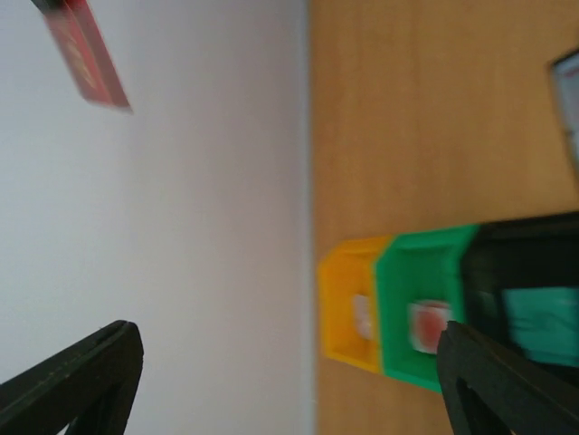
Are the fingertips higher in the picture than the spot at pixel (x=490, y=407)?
yes
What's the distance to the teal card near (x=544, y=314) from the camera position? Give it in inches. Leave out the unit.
13.6
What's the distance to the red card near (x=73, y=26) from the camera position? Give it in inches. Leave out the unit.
5.1
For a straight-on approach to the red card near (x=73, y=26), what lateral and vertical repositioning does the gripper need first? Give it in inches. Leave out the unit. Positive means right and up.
(-3.2, 3.1)
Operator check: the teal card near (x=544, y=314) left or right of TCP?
right
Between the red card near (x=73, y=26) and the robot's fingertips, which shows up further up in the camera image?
the red card near (x=73, y=26)
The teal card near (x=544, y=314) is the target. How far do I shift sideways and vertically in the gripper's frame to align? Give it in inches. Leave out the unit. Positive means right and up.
(9.8, -6.6)
